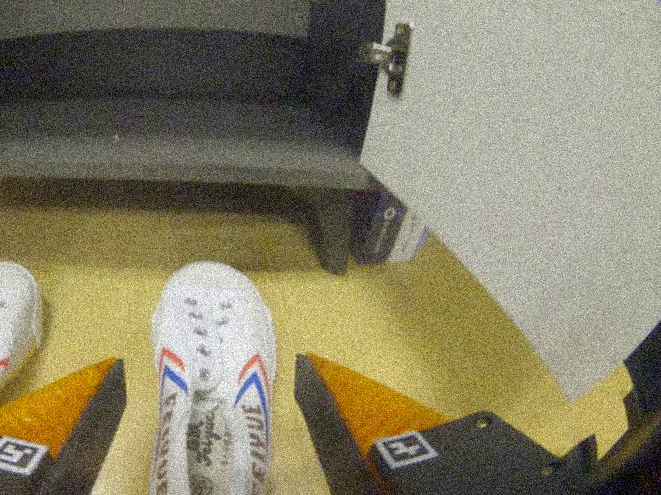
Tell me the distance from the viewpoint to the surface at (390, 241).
Approximately 15.1 inches
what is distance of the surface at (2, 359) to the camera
Approximately 5.2 inches
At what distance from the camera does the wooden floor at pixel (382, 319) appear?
Approximately 12.7 inches
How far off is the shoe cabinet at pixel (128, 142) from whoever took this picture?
Approximately 9.6 inches
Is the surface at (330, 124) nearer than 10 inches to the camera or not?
Nope
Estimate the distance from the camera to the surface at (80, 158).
Approximately 8.0 inches
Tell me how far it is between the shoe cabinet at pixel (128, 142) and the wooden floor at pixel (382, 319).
Approximately 11.2 inches
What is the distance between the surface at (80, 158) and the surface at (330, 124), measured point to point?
Approximately 11.3 inches
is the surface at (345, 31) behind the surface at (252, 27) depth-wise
Nope
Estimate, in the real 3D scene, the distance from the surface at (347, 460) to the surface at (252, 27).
Approximately 21.0 inches
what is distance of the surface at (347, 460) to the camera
Approximately 3.6 inches
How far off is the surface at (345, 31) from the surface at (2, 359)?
Approximately 18.0 inches
